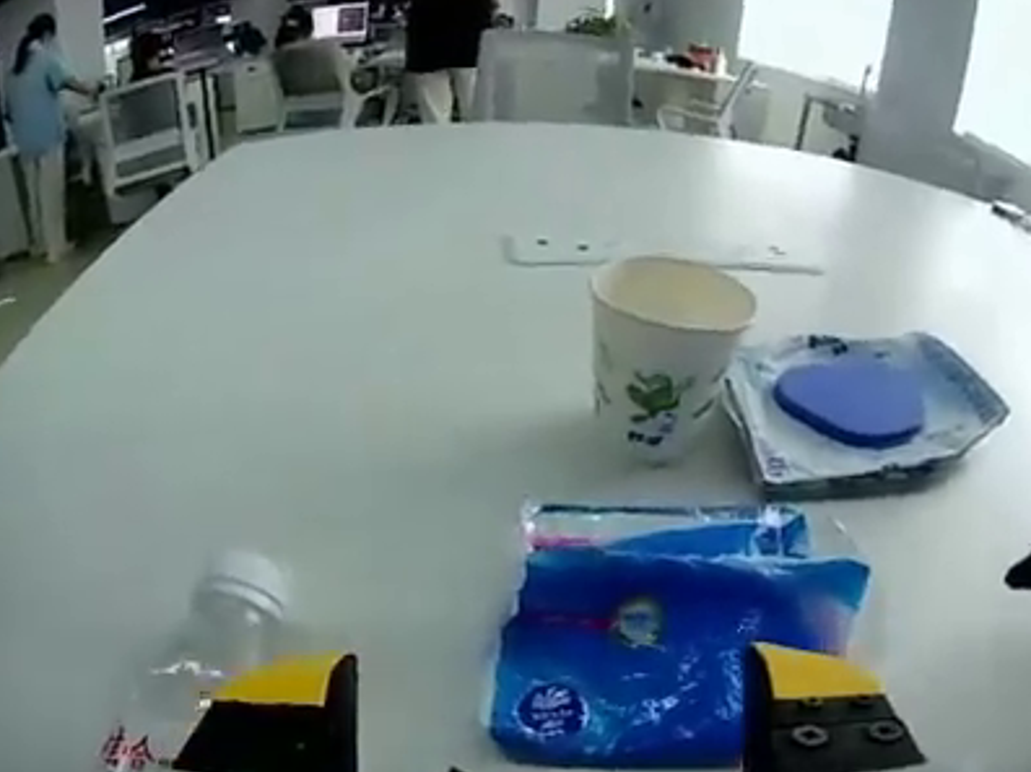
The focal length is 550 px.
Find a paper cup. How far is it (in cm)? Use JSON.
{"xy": [668, 349], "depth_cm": 21.0}
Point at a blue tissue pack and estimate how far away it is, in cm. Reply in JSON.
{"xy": [660, 630], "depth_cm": 17.6}
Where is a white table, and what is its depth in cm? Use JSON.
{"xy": [351, 318], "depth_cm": 34.3}
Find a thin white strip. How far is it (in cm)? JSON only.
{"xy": [554, 250], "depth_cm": 43.6}
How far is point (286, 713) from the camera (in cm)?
7.9
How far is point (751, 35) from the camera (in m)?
3.36
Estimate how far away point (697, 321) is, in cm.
25.2
